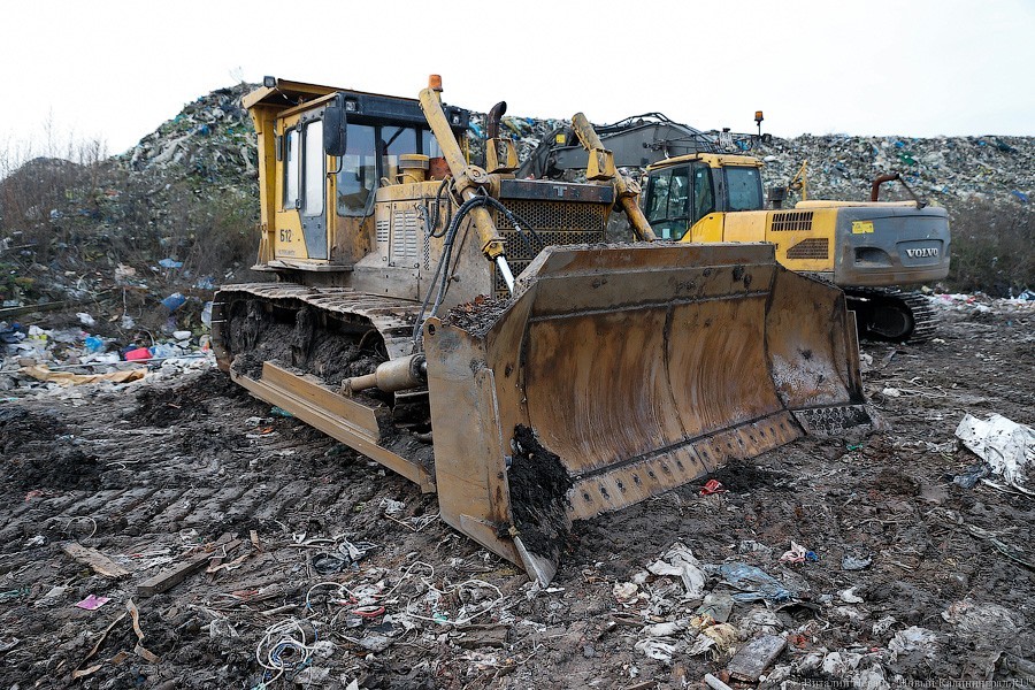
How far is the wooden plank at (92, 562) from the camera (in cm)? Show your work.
Opposite edges: (65, 544), (124, 577)
True size ≈ 34.8 cm
Apparent size = √((124 − 65)² + (577 − 544)²) = 68 px
Focal length ≈ 740 px
Depth = focal length × true size ÷ apparent size = 740 × 34.8 ÷ 68 = 378.7 cm
